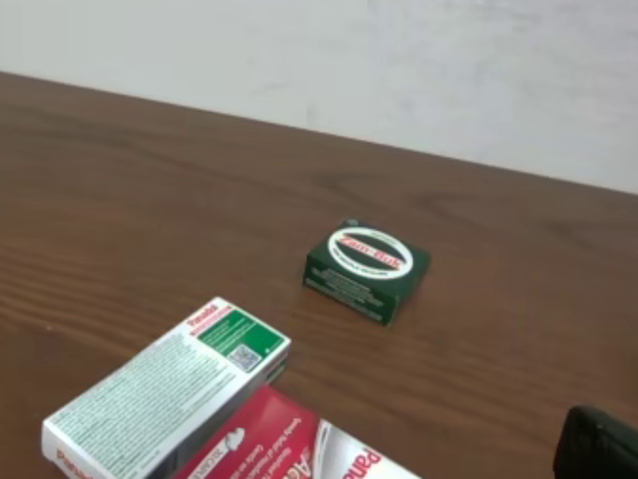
Jaw opening for the dark green box (centimetres)? Leave out the unit.
6.5
